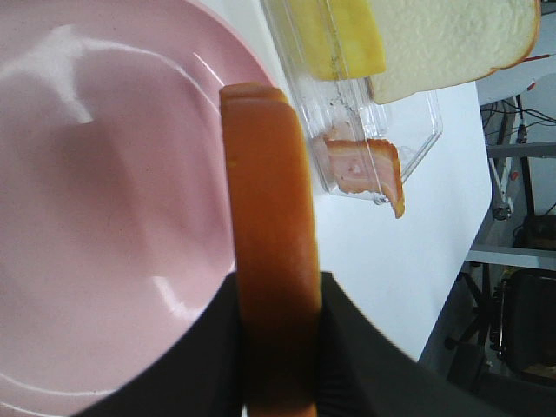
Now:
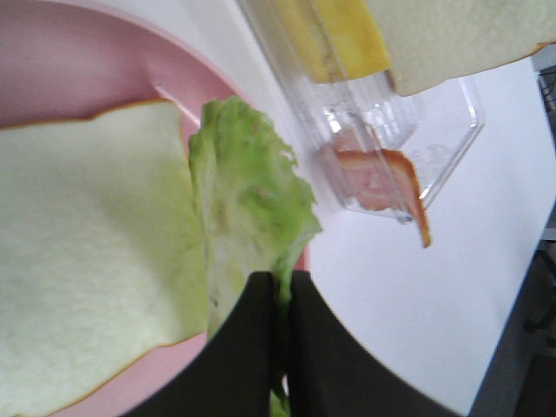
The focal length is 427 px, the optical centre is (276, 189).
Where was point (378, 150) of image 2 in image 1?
[365, 139]
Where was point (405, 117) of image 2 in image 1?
[378, 122]
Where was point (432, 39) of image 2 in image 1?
[408, 57]
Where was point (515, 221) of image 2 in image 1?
[455, 225]
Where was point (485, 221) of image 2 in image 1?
[432, 221]
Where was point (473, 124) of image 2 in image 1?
[432, 132]
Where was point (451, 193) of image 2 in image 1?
[408, 193]
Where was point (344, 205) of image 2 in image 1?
[327, 189]
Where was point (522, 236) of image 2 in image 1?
[459, 240]
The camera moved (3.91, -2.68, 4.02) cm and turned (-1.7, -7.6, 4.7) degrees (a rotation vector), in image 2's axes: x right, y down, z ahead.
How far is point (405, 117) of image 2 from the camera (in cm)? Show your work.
Same point in image 1: (378, 122)
Lens distortion: small
Without the rotation = (378, 122) rotated by (1.7, 7.6, -4.7) degrees = (434, 95)
Shift in x = 434 - 405 = 29 px
Pixels from centre = 434 - 276 = 158 px
Depth = (focal length · move right - pixels from centre · move ahead) / shift = (427 · 3.91 - 158 · 4.02) / 29 = (1669.57 - 635.16) / 29 = 1034.41 / 29 = 35.7 cm
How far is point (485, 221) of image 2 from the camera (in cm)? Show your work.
Same point in image 1: (432, 221)
Lens distortion: small
Without the rotation = (432, 221) rotated by (1.7, 7.6, -4.7) degrees = (501, 194)
Shift in y = 194 - 221 = -27 px
Pixels from centre = 194 - 189 = 5 px
Depth = (focal length · move down - pixels from centre · move ahead) / shift = (427 · (-2.68) - 5 · 4.02) / (-27) = (-1144.36 - 20.1) / (-27) = -1164.46 / (-27) = 43.1 cm
